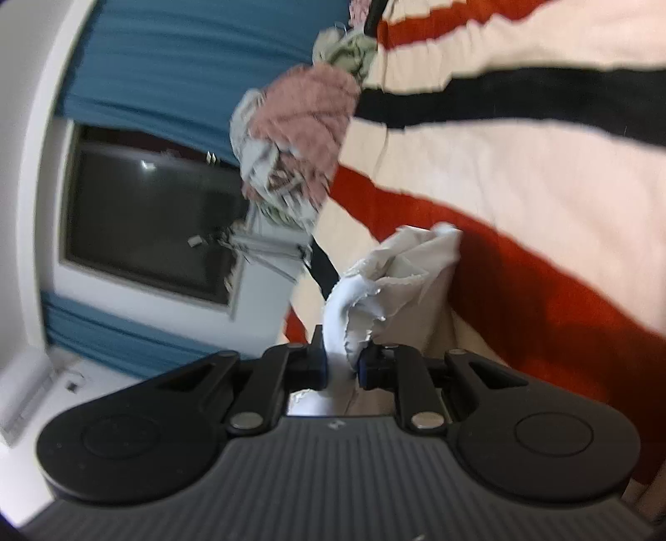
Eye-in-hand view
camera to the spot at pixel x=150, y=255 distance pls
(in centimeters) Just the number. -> 188.3
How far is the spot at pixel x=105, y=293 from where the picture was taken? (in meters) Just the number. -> 1.787
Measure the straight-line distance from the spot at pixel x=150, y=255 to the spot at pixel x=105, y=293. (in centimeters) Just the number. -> 49.1
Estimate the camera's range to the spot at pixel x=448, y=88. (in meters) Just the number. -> 0.368
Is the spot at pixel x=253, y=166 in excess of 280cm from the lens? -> no
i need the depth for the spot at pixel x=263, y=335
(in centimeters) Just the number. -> 210.5
